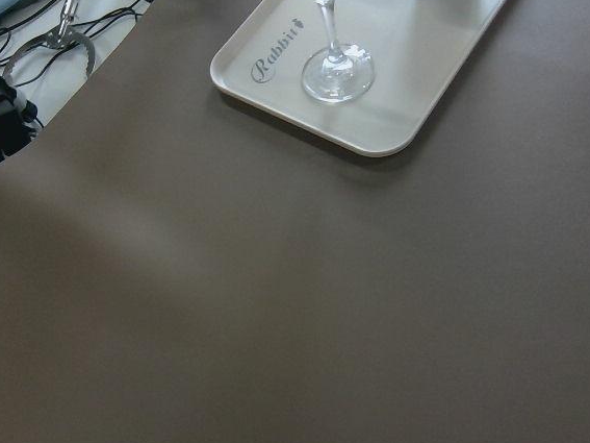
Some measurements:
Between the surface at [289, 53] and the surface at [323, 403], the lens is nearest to the surface at [323, 403].
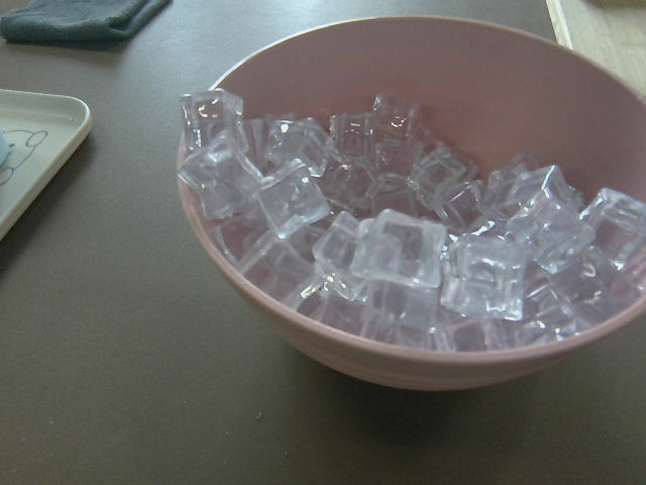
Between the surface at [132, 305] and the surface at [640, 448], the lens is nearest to the surface at [640, 448].
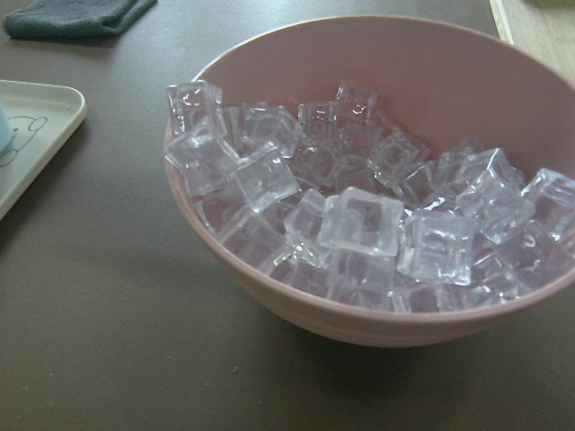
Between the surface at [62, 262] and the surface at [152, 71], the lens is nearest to the surface at [62, 262].
